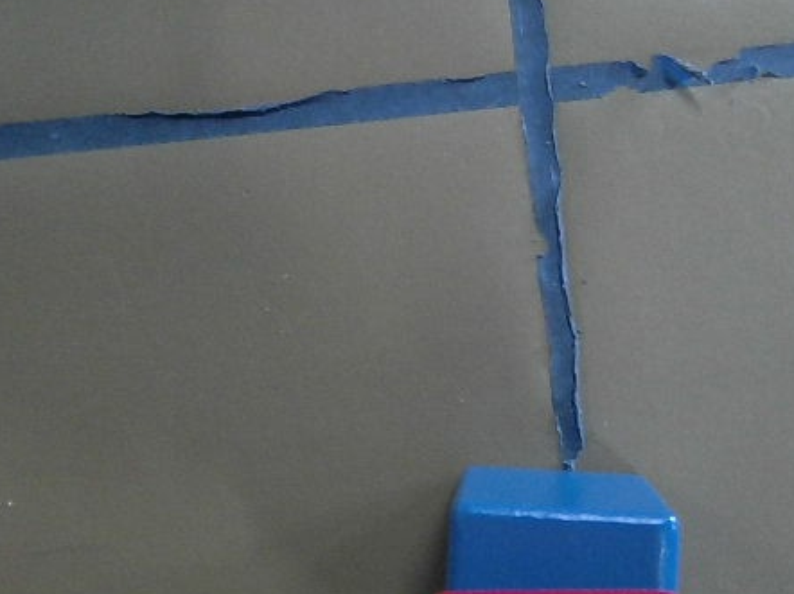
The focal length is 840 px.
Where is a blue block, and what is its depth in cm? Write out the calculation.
Location: (530, 528)
Opposite edges: (451, 528), (679, 528)
Size in the image = 679 - 451 = 228 px
Actual size ≈ 5.0 cm
Depth = focal length · actual size / size in the image = 840 · 5.0 / 228 = 18.4 cm
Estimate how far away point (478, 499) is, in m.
0.190
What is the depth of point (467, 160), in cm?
23.3
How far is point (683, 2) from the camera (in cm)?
23.6
